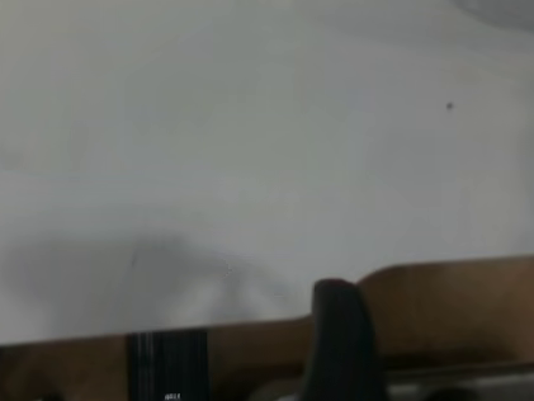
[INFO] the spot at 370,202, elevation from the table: 0.0 centimetres
